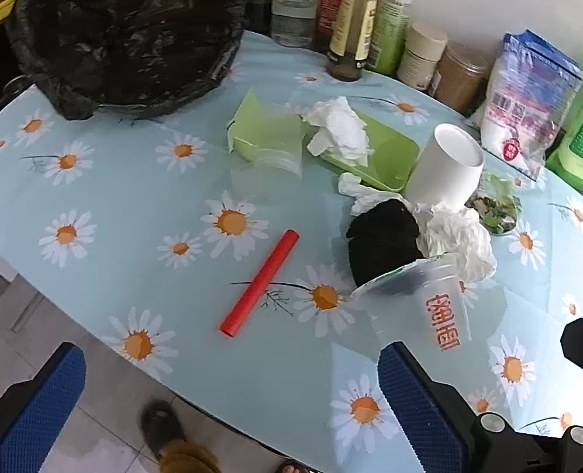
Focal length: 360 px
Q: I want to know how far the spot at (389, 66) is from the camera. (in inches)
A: 18
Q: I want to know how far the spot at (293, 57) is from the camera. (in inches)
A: 19
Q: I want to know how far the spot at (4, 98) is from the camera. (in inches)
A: 25
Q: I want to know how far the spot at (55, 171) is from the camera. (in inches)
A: 13
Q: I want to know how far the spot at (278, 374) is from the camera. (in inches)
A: 10
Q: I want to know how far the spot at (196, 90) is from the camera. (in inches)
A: 14
